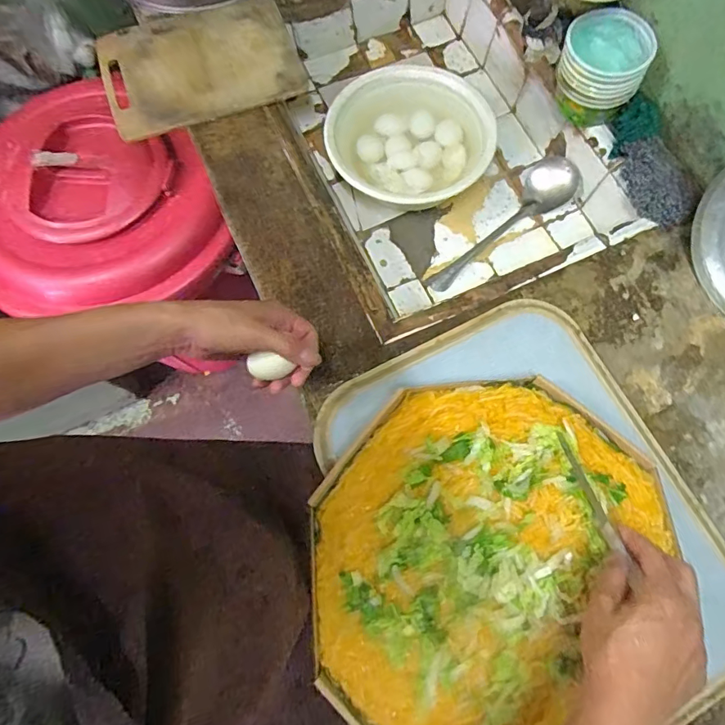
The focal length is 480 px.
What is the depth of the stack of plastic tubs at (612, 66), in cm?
67.7
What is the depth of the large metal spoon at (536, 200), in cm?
75.3
